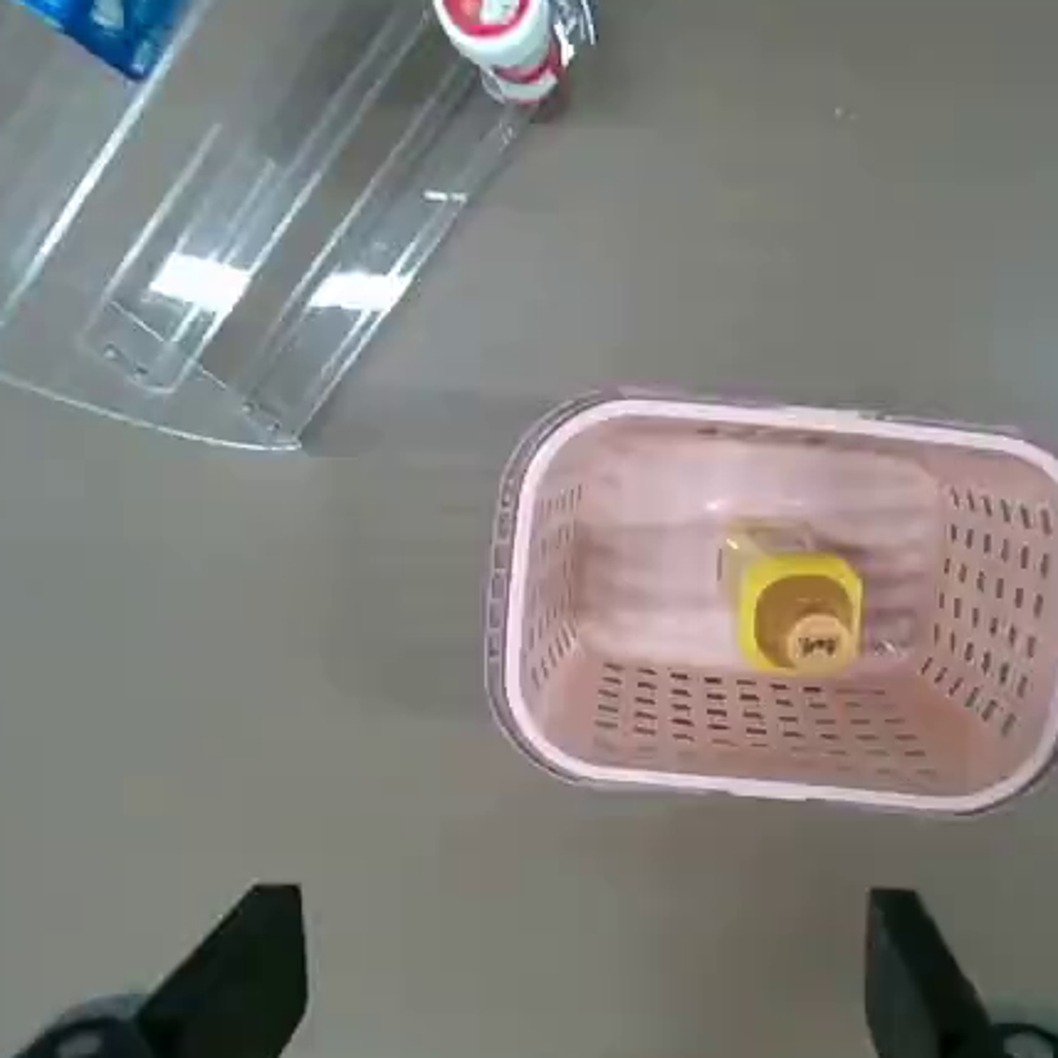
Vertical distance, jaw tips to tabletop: 49.2 cm.
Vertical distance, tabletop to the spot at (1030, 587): 13.0 cm.
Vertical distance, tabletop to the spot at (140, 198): 2.0 cm.
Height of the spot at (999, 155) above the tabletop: 0.0 cm.
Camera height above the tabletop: 63.5 cm.
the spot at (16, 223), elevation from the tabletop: 13.5 cm.
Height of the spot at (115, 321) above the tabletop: 5.8 cm.
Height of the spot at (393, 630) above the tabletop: 0.0 cm.
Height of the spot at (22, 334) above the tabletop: 12.9 cm.
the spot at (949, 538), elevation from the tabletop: 2.5 cm.
